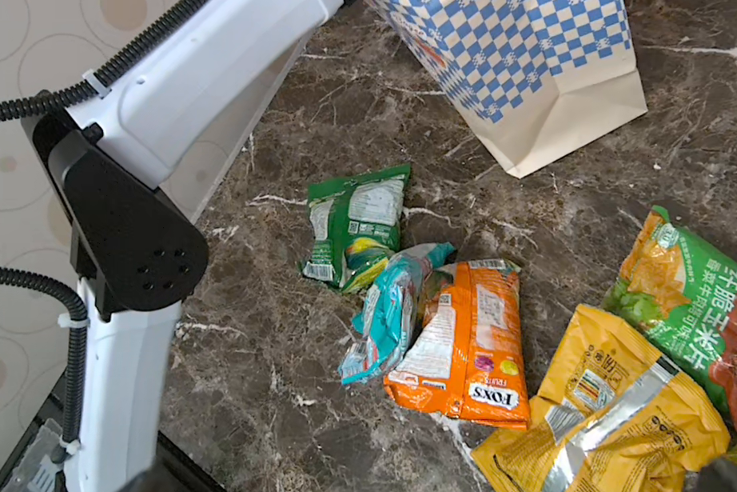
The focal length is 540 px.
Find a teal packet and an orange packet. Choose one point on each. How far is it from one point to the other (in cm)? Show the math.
Teal packet: at (394, 300), depth ≈ 47.6 cm
Orange packet: at (458, 377), depth ≈ 47.3 cm
Gap across the image ≈ 8.4 cm
Depth gap = 47.6 - 47.3 = 0.3 cm
Total distance = √(gap across the image² + depth gap²) = √(8.4² + 0.3²) = 8.4 cm
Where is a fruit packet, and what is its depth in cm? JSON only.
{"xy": [719, 314], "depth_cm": 42.8}
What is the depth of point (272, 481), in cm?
55.0
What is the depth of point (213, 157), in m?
0.824
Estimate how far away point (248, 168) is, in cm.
77.7
